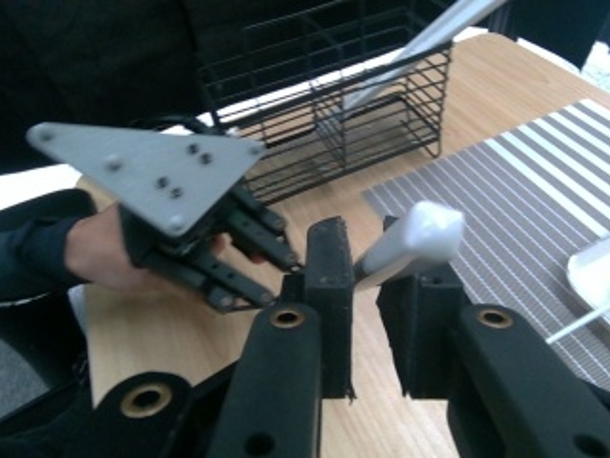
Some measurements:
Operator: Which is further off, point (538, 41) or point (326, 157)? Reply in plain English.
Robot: Point (538, 41), I'd say.
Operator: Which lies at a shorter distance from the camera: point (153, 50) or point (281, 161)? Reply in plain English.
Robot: Closer: point (281, 161)
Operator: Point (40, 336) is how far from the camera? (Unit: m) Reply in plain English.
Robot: 0.46 metres, roughly.
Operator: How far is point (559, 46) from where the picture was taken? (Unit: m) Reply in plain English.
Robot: Point (559, 46) sits about 1.25 metres away.
